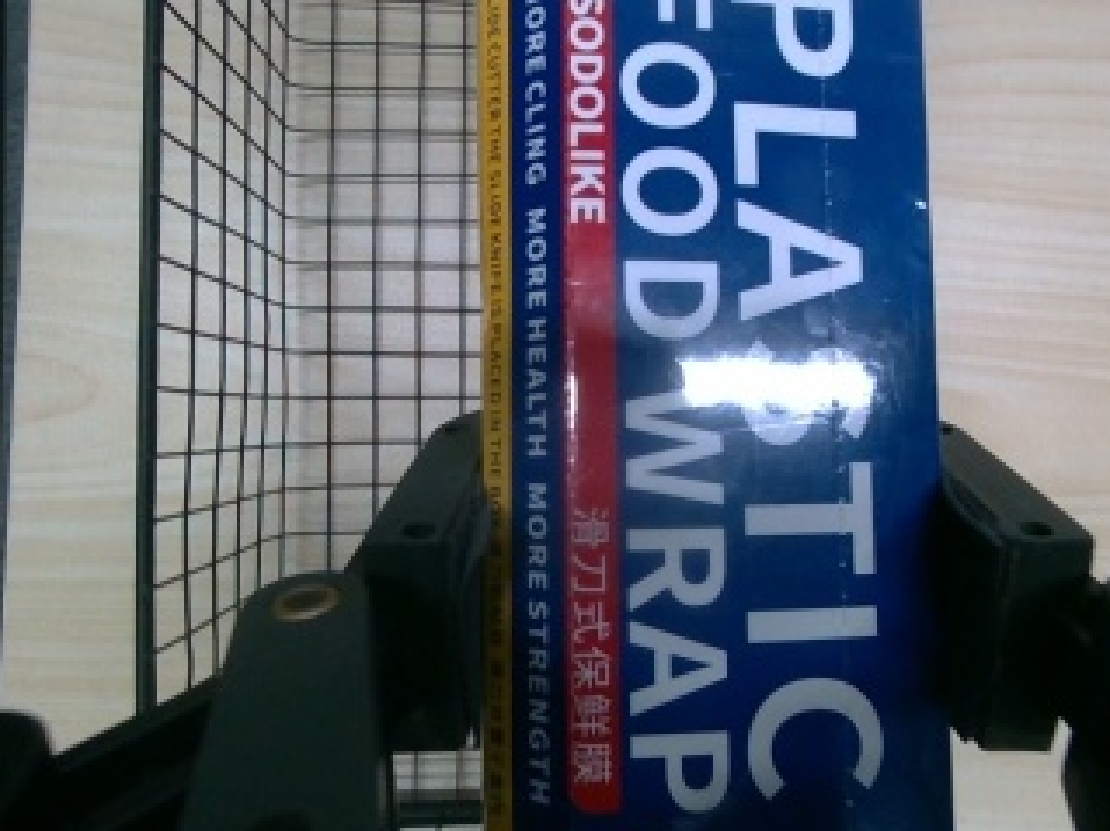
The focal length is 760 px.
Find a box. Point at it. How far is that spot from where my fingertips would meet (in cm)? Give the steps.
Where the fingertips would meet: pixel (680, 467), depth ≈ 11.4 cm
Box: pixel (711, 405), depth ≈ 8.2 cm
Ahead = object depth - fingertip depth = 8.2 - 11.4 = -3.2 cm
Right of the fingertips ≈ 0.1 cm
Down from the fingertips ≈ -0.9 cm
Distance = √(ahead² + right² + down²) = √((-3.2)² + 0.1² + (-0.9)²) = 3.3 cm
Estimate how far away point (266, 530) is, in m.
0.219
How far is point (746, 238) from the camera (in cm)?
8.4
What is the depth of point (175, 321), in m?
0.216
